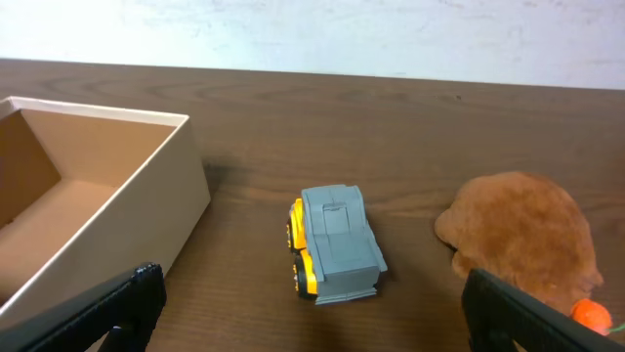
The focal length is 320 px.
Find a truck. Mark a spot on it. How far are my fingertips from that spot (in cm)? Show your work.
Where the fingertips would meet: pixel (308, 291), depth ≈ 9.5 cm
Truck: pixel (339, 265), depth ≈ 20.7 cm
Forward = object depth - fingertip depth = 20.7 - 9.5 = 11.2 cm
Right of the fingertips ≈ 2.0 cm
Down from the fingertips ≈ 2.5 cm
Straight-line distance = √(forward² + right² + down²) = √(11.2² + 2.0² + 2.5²) = 11.6 cm
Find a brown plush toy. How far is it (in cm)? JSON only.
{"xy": [513, 224], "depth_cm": 22.5}
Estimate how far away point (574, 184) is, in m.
0.364
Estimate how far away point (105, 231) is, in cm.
18.9
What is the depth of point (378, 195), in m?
0.347
